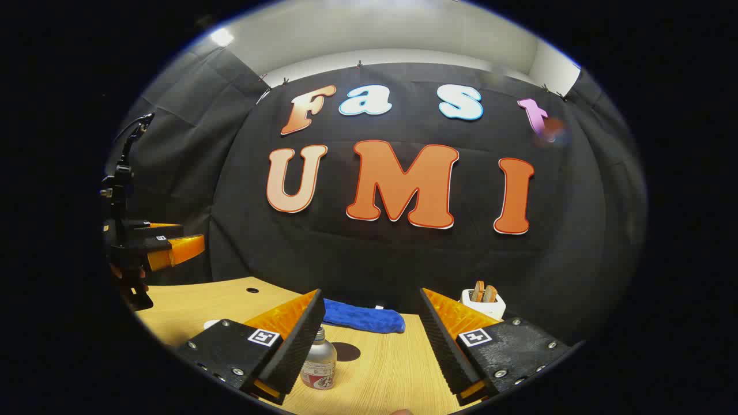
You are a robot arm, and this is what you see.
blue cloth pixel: [360, 317]
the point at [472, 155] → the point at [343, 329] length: 73.5 centimeters
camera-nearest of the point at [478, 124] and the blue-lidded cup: Not visible
